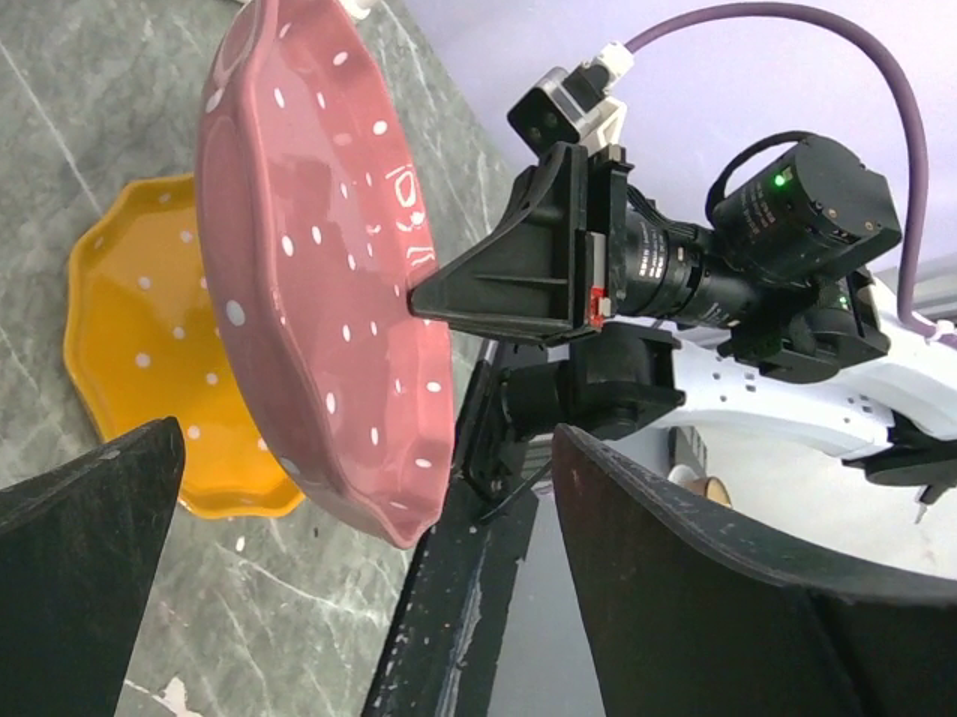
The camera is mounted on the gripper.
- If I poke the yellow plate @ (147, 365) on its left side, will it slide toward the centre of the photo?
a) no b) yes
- b
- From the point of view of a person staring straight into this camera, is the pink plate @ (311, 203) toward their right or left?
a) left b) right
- b
